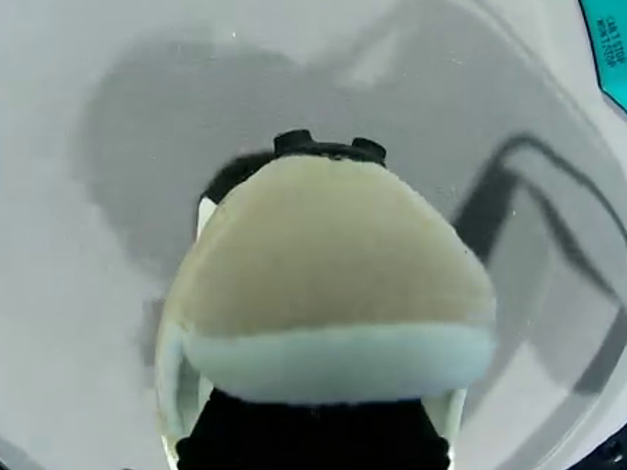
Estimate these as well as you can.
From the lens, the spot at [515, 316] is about 0.17 m away.
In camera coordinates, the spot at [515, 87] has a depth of 0.15 m.
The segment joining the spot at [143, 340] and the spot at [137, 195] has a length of 0.08 m.
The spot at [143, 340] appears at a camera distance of 0.14 m.
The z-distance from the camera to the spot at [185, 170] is 0.13 m.
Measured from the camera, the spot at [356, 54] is 0.13 m away.
